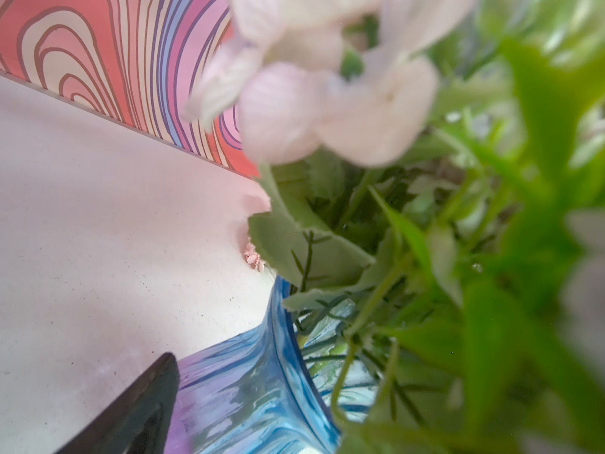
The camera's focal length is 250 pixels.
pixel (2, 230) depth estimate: 217 millimetres
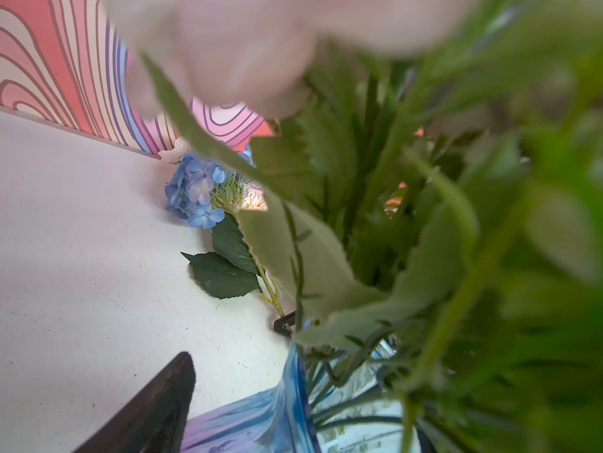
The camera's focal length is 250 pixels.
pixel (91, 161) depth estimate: 369 millimetres
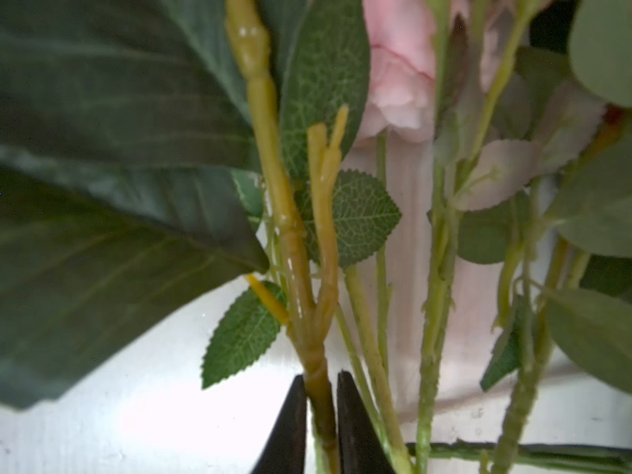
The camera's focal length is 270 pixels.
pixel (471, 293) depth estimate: 121 millimetres
